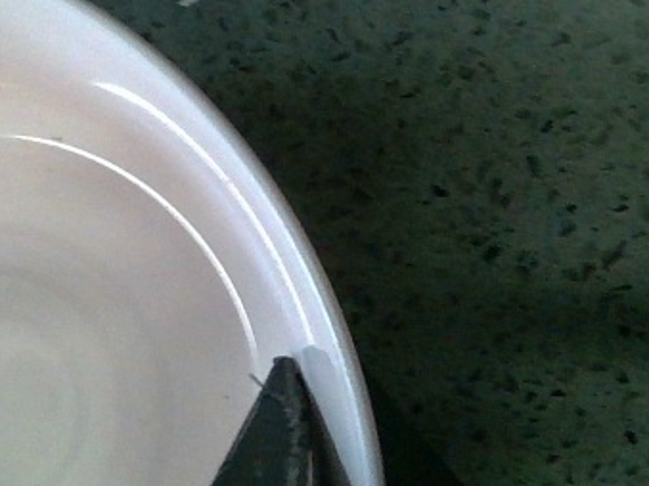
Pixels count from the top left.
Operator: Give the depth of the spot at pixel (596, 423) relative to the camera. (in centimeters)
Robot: 11.9 cm
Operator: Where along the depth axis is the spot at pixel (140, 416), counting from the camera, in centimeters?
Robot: 11.5 cm
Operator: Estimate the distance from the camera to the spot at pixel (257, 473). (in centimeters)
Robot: 7.5 cm
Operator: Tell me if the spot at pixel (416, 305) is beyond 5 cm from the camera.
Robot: Yes
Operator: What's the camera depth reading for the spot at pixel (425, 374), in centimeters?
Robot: 11.9 cm
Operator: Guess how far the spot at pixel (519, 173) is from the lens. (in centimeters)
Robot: 12.0 cm
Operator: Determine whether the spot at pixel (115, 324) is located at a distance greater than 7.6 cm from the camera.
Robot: Yes
